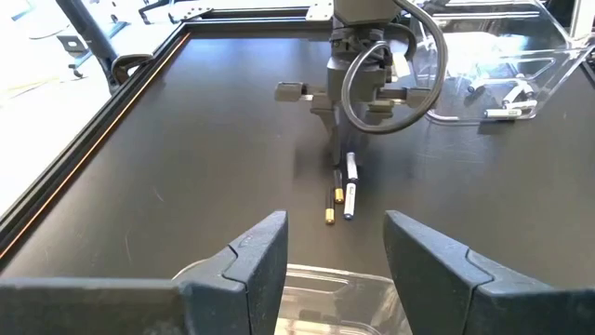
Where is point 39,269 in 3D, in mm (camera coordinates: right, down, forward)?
(-303, 115, 346)

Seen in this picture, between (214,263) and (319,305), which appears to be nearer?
(214,263)

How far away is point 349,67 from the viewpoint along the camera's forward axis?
11.96 inches

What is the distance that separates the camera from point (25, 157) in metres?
1.899

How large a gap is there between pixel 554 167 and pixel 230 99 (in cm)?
46.2

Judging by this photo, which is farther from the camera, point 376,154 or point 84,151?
point 84,151

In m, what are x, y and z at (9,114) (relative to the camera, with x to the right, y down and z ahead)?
(-2.174, -0.417, 2.233)

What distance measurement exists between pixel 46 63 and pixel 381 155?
344.7 cm

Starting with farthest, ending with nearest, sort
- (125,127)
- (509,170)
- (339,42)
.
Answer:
(125,127), (509,170), (339,42)

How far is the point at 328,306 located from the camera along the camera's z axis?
284 mm

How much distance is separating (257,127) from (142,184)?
179 mm

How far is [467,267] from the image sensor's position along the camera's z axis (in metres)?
0.063

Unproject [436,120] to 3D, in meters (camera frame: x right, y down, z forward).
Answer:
(0.191, -0.070, 0.420)

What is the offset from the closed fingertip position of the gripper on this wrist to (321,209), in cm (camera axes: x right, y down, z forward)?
(1.5, 2.7, 24.2)

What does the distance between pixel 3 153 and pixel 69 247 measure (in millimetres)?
2317

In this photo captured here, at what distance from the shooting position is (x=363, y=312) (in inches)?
10.93

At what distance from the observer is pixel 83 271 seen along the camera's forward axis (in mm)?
338

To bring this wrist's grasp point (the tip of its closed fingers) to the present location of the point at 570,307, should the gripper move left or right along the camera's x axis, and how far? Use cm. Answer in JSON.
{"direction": "right", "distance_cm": 2.4}

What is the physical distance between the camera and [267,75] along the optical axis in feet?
1.769

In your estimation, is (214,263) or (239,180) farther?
(239,180)

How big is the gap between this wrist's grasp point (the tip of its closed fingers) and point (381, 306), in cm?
21.1

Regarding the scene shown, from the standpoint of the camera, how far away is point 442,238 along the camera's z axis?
0.257ft

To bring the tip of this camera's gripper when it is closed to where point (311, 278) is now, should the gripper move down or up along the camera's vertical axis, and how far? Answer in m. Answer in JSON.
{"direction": "down", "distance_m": 0.090}

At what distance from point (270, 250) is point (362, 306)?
241mm

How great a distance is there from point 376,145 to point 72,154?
44.3cm

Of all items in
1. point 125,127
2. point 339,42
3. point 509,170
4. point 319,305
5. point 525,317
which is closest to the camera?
point 525,317

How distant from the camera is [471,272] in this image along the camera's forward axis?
0.061 meters
